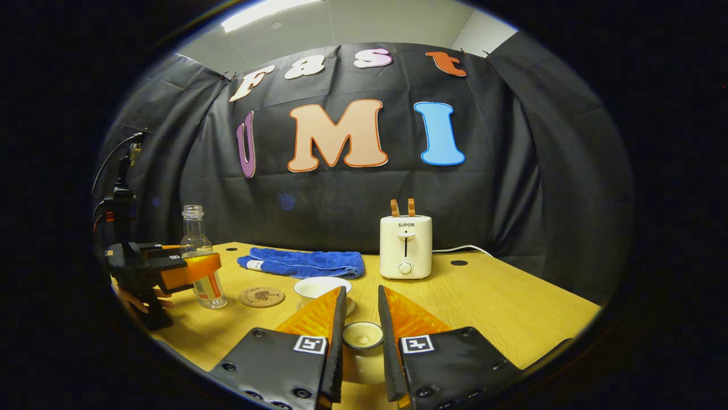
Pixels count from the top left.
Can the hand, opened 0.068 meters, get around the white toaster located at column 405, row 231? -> No.
